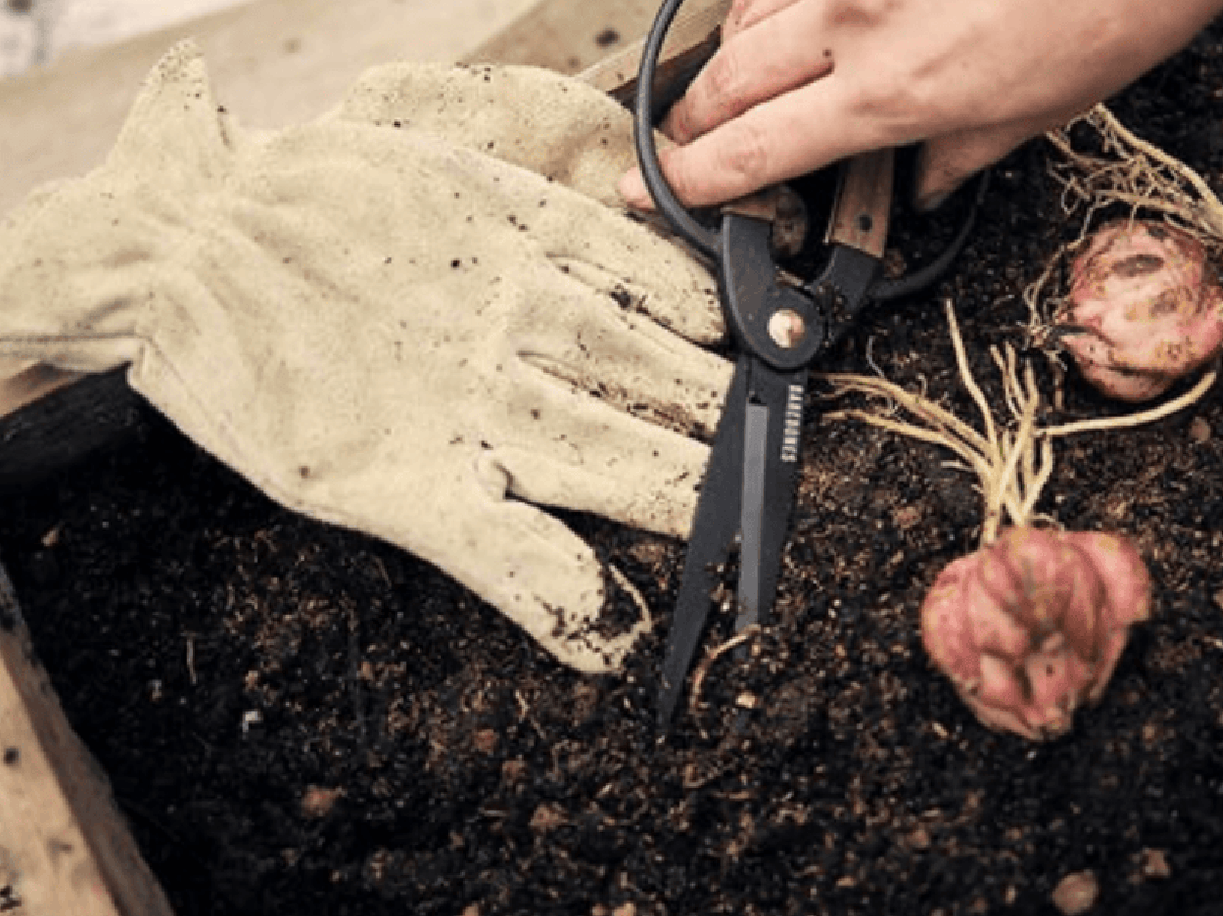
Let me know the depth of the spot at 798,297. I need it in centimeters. 54.9 centimeters
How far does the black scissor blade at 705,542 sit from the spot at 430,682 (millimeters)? 78 millimeters
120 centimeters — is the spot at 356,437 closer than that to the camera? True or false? True
